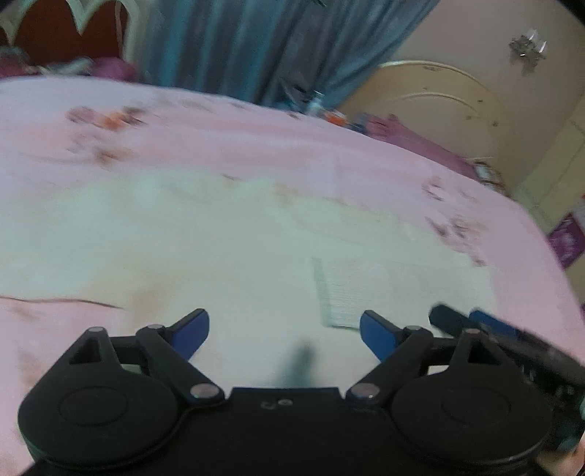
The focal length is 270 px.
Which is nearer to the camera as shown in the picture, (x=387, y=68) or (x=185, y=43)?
(x=185, y=43)

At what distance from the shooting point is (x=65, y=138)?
0.785 feet

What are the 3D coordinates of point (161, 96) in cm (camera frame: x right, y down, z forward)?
(-20.6, -25.1, 36.5)

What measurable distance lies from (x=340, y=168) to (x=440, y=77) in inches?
62.07

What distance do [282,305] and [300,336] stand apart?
0.03 meters

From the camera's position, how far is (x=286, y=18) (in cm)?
99.7

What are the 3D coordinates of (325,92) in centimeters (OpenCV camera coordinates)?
(22.4, -88.3, 135.4)

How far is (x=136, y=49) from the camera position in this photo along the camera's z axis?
102.7 centimetres

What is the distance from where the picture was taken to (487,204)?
1.874 feet

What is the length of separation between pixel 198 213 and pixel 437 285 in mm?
285

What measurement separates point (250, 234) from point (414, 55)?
1.66 m

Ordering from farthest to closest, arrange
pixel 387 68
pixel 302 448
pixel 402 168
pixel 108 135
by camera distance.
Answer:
pixel 387 68, pixel 402 168, pixel 108 135, pixel 302 448

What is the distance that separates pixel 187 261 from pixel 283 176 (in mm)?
171

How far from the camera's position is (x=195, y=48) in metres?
1.08

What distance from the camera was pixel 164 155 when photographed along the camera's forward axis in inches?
11.00

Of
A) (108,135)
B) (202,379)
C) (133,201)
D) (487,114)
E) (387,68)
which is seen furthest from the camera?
(487,114)

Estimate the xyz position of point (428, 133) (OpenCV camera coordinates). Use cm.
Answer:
(99.1, -79.7, 158.7)

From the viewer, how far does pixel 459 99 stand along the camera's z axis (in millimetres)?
1356

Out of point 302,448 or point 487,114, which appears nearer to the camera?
point 302,448

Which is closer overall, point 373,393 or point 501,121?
point 373,393

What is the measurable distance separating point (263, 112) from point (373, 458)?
47.0 centimetres

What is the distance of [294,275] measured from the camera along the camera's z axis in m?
0.24

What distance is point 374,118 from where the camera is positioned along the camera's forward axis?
1.48 m
